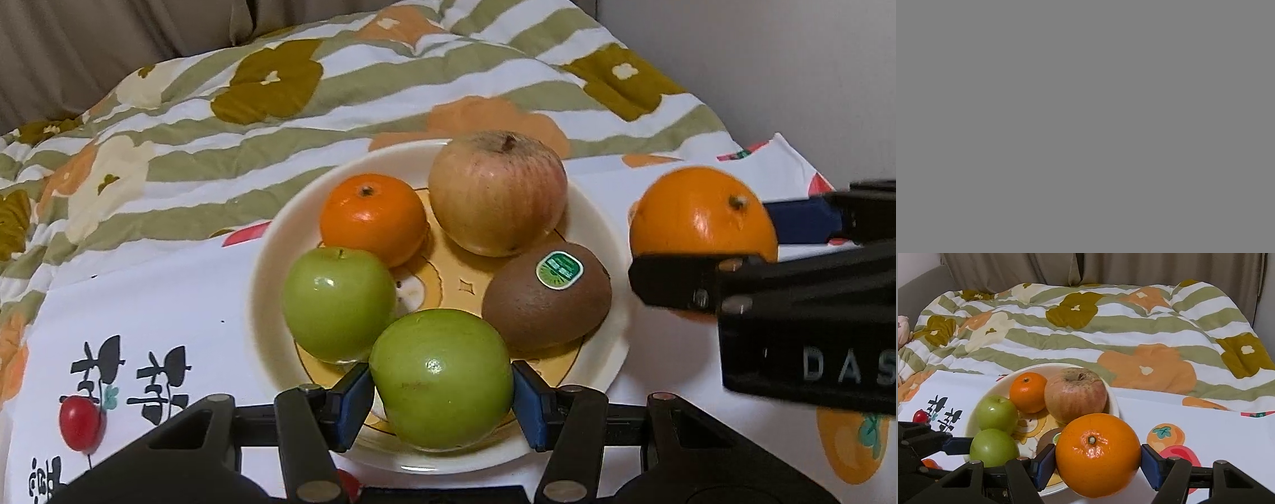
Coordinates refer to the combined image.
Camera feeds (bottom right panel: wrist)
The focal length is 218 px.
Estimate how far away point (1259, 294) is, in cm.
86.5
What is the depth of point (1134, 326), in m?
0.708
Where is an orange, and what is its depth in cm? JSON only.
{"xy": [1097, 454], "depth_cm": 11.5}
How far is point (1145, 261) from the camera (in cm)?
102.1
